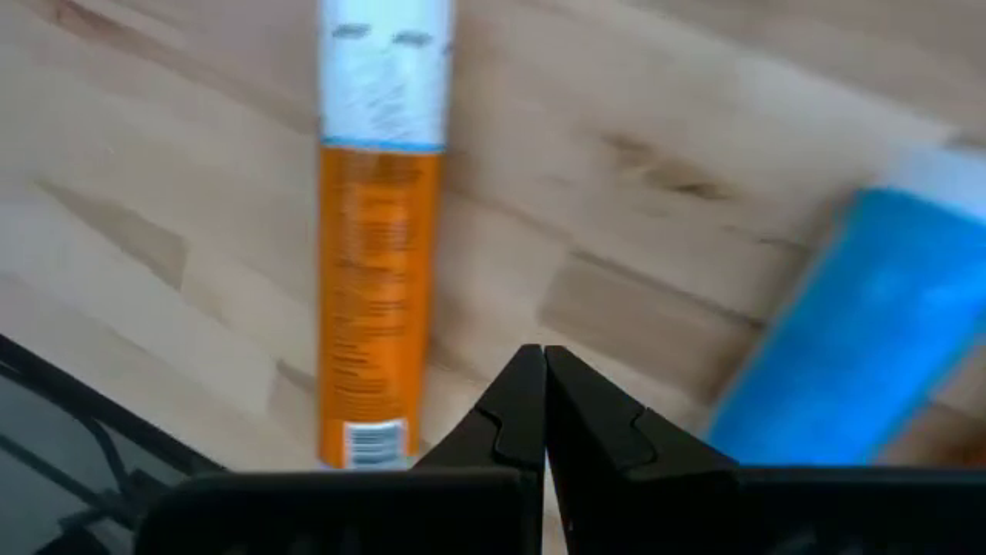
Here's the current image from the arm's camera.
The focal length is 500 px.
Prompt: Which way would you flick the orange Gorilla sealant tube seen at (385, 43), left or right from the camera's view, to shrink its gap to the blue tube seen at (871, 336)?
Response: Right

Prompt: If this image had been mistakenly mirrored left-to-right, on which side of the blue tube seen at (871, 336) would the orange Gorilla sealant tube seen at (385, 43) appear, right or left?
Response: Right

